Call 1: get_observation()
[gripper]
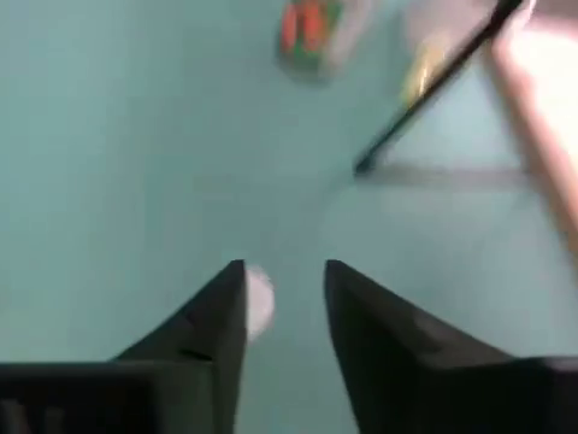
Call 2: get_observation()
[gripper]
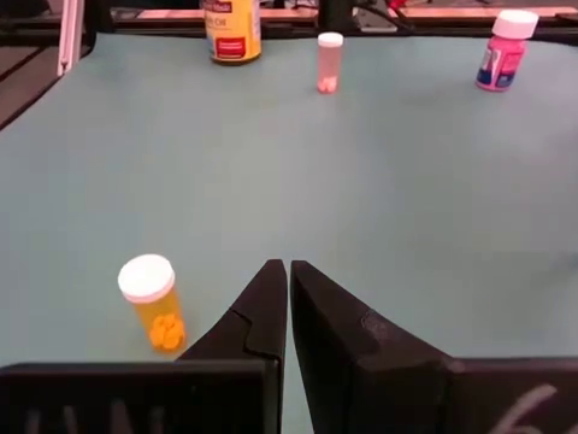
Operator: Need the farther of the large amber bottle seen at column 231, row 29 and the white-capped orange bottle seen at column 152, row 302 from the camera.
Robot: large amber bottle
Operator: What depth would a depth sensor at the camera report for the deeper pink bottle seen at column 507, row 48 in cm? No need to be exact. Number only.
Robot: 45
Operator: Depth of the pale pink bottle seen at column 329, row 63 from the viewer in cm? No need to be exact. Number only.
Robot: 45
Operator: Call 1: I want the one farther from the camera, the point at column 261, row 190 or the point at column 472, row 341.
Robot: point at column 261, row 190
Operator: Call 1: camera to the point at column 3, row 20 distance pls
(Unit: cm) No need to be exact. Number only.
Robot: 27
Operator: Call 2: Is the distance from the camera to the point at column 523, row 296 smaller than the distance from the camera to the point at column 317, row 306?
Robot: No.
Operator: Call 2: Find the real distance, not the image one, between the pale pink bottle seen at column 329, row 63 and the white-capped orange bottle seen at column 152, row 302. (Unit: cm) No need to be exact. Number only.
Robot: 36
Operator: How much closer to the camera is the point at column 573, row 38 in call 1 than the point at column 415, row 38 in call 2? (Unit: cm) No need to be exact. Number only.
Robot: 39
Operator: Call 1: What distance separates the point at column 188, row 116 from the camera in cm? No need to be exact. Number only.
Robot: 29
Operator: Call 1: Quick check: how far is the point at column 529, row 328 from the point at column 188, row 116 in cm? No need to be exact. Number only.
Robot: 30
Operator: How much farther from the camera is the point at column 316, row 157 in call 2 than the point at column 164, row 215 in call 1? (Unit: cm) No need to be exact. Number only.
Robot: 12
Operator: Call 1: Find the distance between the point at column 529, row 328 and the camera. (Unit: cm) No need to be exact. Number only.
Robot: 30
